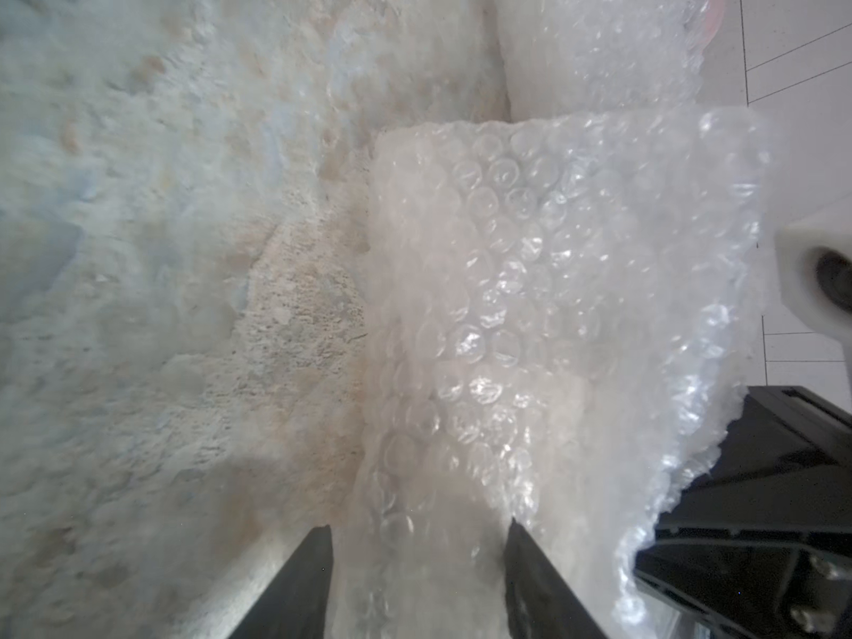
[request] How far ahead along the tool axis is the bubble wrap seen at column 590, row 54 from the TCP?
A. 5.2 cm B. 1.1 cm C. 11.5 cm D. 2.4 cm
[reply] C
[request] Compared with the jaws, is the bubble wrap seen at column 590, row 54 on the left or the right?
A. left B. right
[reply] B
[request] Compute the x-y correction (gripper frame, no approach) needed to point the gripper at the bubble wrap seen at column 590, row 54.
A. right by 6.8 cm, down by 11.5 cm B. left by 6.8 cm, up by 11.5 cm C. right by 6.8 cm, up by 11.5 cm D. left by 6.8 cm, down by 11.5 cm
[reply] C
